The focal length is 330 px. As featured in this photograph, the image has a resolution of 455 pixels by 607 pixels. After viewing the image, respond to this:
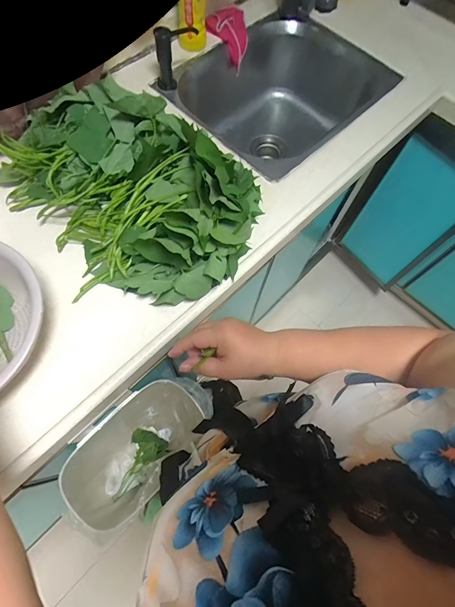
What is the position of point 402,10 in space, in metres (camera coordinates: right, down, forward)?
(0.506, -0.847, 0.950)

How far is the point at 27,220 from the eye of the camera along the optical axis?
24.06 inches

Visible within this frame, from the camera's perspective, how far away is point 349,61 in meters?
0.876

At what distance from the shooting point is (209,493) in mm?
258

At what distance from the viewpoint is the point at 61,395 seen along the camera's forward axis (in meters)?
0.494

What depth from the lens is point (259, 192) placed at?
24.86 inches

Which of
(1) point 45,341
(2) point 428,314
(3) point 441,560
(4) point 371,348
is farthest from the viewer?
(2) point 428,314

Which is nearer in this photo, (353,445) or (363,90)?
(353,445)

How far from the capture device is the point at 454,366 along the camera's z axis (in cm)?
28.1

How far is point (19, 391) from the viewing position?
0.489 m

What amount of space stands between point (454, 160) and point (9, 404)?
3.833 ft

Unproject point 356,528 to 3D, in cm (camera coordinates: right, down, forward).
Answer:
(7.5, 13.0, 19.1)

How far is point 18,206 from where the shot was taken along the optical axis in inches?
24.14

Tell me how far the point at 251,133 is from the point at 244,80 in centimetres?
14.7

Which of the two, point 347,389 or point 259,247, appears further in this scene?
point 259,247

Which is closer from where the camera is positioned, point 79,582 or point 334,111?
point 79,582

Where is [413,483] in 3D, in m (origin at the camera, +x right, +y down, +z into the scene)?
(0.110, 0.106, 0.195)

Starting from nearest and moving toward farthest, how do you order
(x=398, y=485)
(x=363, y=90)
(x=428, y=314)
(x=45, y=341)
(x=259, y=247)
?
(x=398, y=485) < (x=45, y=341) < (x=259, y=247) < (x=363, y=90) < (x=428, y=314)

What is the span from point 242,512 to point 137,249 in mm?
402

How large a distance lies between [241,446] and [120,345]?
1.018 ft

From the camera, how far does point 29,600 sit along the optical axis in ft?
0.847

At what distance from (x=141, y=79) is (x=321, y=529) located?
36.49 inches

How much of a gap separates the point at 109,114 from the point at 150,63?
0.283m
